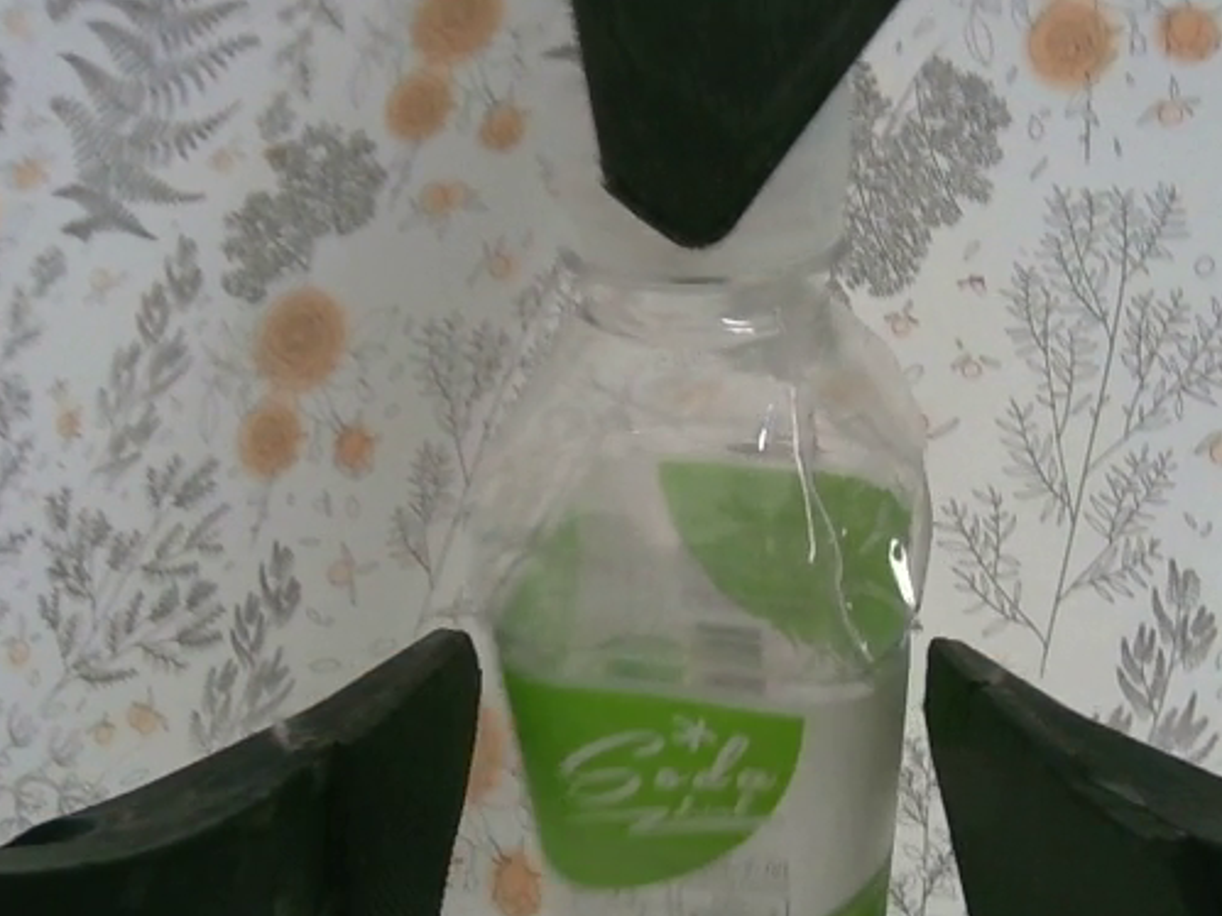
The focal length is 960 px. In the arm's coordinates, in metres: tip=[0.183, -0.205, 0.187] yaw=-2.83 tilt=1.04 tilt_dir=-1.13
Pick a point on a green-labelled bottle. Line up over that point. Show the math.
Green-labelled bottle: at (699, 755)
Going straight down, the gripper lands at: (696, 654)
Offset right in the image ≈ 0.006 m
Offset up in the image ≈ -0.014 m
Image right, in the arm's axes = (cos(yaw), sin(yaw)) = (cos(-2.83), sin(-2.83)) = (-0.952, -0.307)
Image up, in the arm's axes = (-sin(yaw), cos(yaw)) = (0.307, -0.952)
Move = offset right × image right + offset up × image up = 0.006 × (-0.952, -0.307) + (-0.014) × (0.307, -0.952) = (-0.010, 0.011) m
Goal = tip + move = (0.183, -0.205) + (-0.010, 0.011) = (0.173, -0.194) m
Distance to move = √((-0.010)² + 0.011²) = 0.015 m
Lined up already (within 0.02 m)? 0.015 < 0.02, so yes
